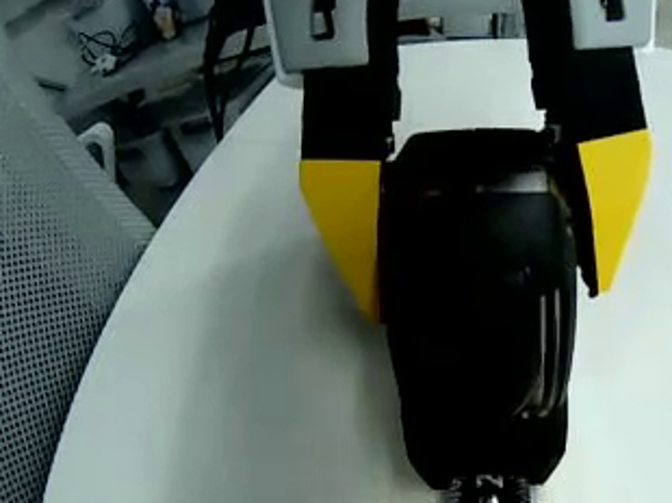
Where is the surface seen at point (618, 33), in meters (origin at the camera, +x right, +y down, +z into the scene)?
(0.064, -0.056, 0.088)

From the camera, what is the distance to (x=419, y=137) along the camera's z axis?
0.116 m

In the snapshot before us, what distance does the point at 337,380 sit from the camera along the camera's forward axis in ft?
0.547

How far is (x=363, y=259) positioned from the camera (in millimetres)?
118

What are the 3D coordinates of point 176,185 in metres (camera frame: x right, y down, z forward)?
(-0.570, -0.234, 1.544)

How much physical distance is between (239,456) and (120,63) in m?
1.383

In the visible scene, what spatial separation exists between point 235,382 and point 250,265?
67 mm

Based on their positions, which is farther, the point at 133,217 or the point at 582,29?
the point at 133,217

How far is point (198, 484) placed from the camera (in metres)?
0.149

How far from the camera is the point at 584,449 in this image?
0.120 metres

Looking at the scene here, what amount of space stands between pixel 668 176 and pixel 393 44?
196mm

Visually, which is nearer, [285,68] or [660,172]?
[285,68]

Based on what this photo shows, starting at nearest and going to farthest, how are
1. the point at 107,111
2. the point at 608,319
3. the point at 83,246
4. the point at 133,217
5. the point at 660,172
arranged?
the point at 608,319, the point at 660,172, the point at 83,246, the point at 133,217, the point at 107,111

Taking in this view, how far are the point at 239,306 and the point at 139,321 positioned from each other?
0.060m

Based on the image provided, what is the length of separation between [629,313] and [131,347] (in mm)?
226

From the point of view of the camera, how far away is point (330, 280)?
0.677 ft

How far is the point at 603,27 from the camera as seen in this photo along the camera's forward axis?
0.088 m

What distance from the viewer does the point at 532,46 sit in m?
0.104

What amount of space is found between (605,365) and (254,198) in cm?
21.0

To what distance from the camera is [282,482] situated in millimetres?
142

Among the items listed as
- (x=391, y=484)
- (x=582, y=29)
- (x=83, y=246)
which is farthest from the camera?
(x=83, y=246)

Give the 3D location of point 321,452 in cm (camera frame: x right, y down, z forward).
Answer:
(-0.8, 6.7, 14.6)

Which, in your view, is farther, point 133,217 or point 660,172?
point 133,217
